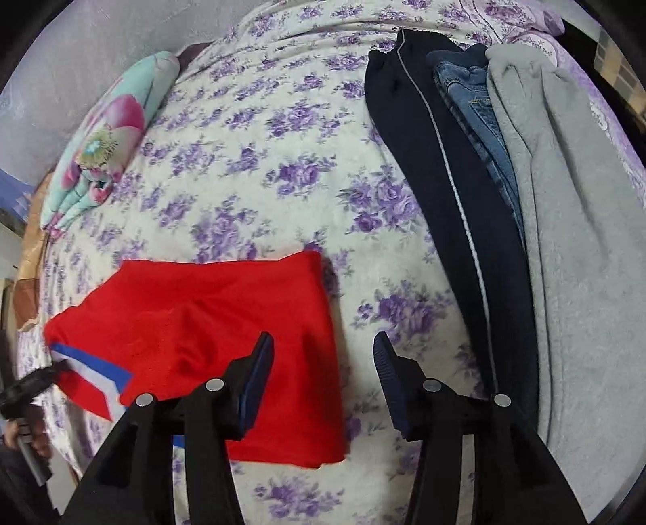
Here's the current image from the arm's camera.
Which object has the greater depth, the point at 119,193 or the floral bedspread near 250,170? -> The point at 119,193.
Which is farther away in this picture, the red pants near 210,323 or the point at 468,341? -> The red pants near 210,323.
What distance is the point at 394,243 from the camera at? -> About 7.2in.
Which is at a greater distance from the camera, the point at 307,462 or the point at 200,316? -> The point at 200,316.
